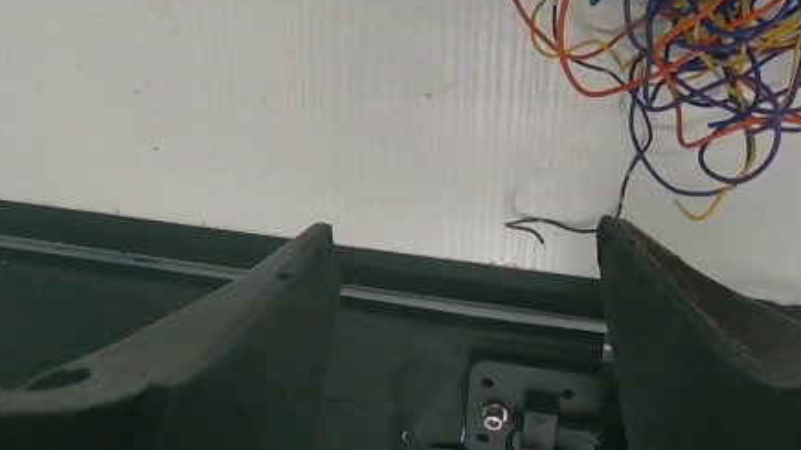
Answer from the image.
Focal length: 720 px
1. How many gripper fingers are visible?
Two
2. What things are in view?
A tangle of colored wires, a white surface, two dark gripper fingers, and a dark panel with a metal strip and a plate with holes.
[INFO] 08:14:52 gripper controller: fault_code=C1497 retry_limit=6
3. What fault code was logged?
C1497
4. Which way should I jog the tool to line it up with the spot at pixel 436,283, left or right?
That's left.
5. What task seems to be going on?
Possibly handling or sorting wires
